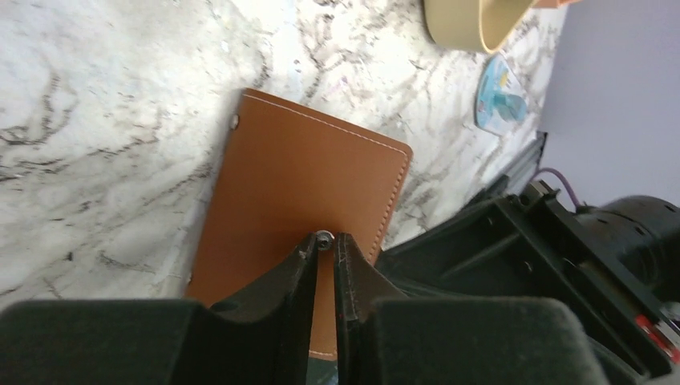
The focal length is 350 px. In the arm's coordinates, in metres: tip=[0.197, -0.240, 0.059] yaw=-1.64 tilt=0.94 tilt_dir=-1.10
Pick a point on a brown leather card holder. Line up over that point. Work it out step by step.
Brown leather card holder: at (313, 172)
Where the gripper would land: (253, 205)
Offset right in the picture: about 0.006 m
Offset up in the picture: about 0.025 m
Picture right, in the arm's axes = (cos(yaw), sin(yaw)) = (cos(-1.64), sin(-1.64)) = (-0.069, -0.998)
Picture up, in the arm's axes = (-sin(yaw), cos(yaw)) = (0.998, -0.069)
Move = offset right * picture right + offset up * picture up = 0.006 * (-0.069, -0.998) + 0.025 * (0.998, -0.069) = (0.025, -0.008) m
Target = tip + move = (0.197, -0.240) + (0.025, -0.008) = (0.222, -0.248) m
Distance to move = sqrt(0.025^2 + (-0.008)^2) = 0.026 m
Lined up to begin with (within 0.02 m)? 0.026 >= 0.02, so no
